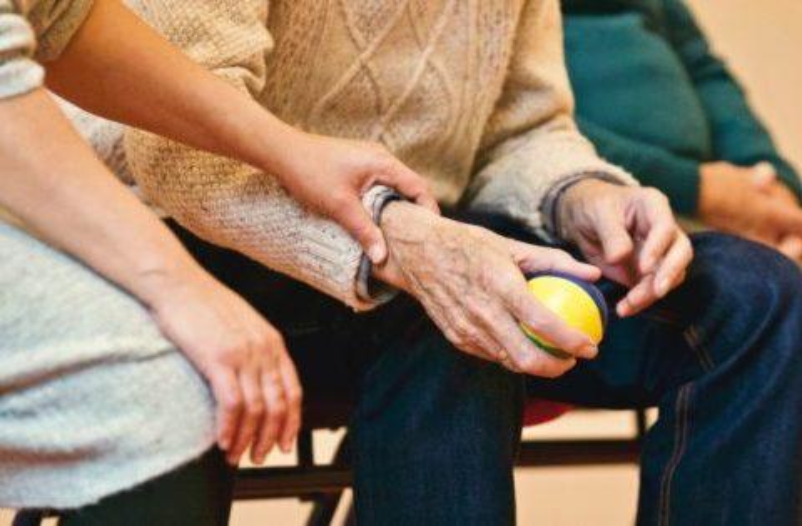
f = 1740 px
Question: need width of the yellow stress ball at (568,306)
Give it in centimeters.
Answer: 6.6 centimeters

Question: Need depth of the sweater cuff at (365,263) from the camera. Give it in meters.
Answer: 1.299 meters

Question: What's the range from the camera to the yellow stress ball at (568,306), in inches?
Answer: 48.4 inches

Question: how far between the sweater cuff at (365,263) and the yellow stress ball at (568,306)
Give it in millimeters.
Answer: 163 millimeters

